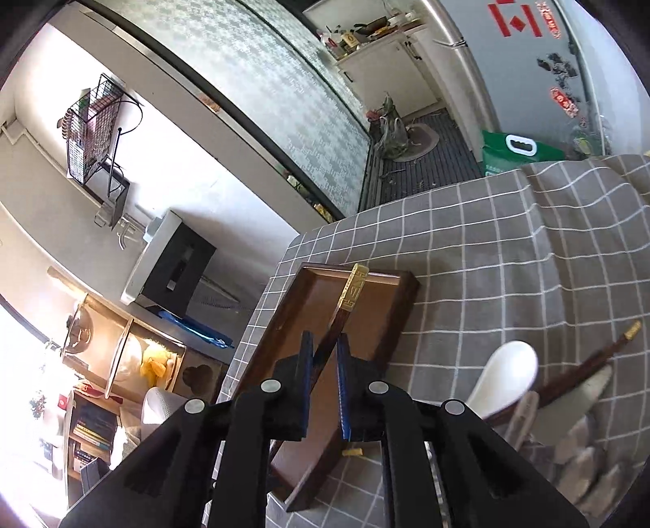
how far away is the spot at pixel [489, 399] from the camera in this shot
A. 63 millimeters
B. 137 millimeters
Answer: B. 137 millimeters
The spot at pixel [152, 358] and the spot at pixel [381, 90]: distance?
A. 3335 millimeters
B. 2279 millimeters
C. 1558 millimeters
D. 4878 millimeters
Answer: B. 2279 millimeters
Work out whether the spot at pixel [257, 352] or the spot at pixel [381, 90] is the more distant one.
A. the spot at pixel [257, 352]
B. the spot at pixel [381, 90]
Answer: B. the spot at pixel [381, 90]
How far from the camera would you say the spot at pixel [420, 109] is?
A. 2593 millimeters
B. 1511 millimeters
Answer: B. 1511 millimeters
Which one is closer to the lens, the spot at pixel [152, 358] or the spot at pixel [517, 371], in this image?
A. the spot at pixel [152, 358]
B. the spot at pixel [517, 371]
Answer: B. the spot at pixel [517, 371]
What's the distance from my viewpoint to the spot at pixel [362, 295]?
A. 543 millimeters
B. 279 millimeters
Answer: B. 279 millimeters
